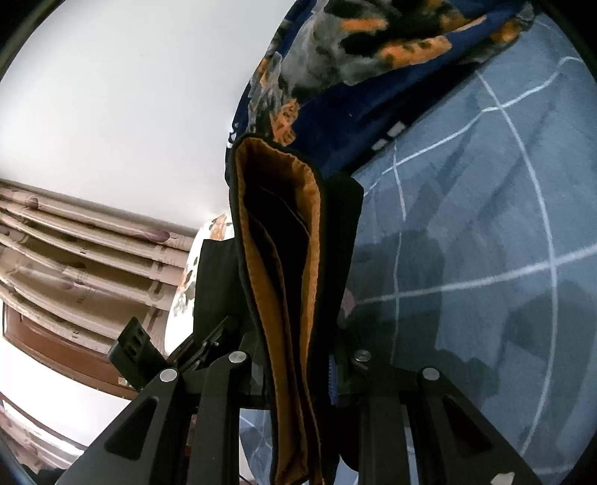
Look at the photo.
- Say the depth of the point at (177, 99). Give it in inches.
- 14.1 inches
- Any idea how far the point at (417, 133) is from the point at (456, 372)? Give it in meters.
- 0.203 meters
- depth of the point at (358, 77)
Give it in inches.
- 6.0 inches
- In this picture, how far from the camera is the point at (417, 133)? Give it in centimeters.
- 17.4 centimeters
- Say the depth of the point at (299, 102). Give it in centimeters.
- 20.4 centimeters
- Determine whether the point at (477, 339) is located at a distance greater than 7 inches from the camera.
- no
